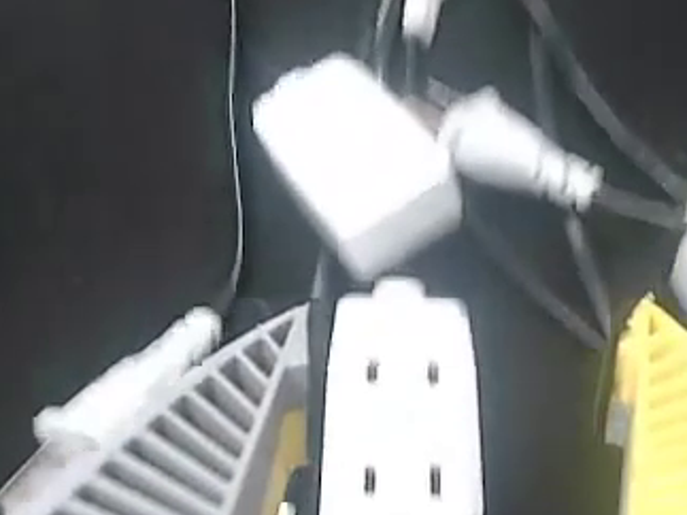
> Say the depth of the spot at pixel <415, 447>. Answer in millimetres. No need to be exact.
178
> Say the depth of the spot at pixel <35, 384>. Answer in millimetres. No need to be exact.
208
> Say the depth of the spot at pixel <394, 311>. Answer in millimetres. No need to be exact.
194
